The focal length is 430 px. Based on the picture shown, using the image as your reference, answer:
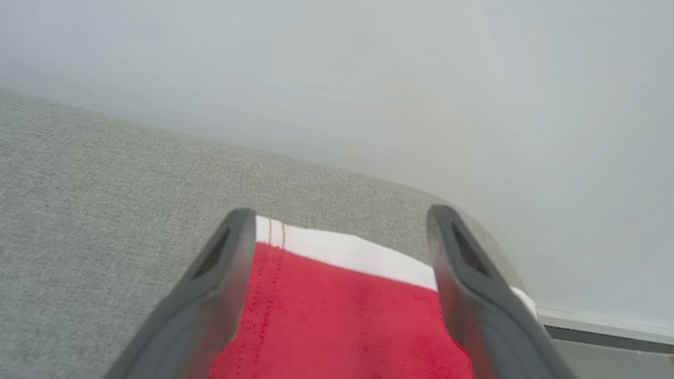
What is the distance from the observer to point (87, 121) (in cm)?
26.4

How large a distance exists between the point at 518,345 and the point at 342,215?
0.711 feet

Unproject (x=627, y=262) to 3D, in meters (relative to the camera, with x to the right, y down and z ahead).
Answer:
(0.392, 0.098, 0.552)

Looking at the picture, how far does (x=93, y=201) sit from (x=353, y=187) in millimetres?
169

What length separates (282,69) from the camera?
38.1 cm

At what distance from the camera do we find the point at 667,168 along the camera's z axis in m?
0.455

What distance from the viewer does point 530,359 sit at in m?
0.068

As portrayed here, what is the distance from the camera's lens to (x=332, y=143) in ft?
1.403

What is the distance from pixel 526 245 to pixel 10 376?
0.517 metres

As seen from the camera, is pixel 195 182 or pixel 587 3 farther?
pixel 587 3

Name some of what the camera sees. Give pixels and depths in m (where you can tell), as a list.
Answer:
- white band [348, 251]
- white trim strip [638, 329]: 0.654 m

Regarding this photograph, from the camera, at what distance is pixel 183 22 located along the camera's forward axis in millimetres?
354

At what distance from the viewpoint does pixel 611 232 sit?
0.514m

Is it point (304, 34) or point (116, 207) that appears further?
point (304, 34)

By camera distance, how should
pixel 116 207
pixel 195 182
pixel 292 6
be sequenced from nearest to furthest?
pixel 116 207 → pixel 195 182 → pixel 292 6

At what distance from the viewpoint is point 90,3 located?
13.56 inches

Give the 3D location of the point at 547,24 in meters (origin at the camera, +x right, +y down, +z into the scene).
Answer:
(0.179, -0.140, 0.359)

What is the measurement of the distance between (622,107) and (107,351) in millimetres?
464
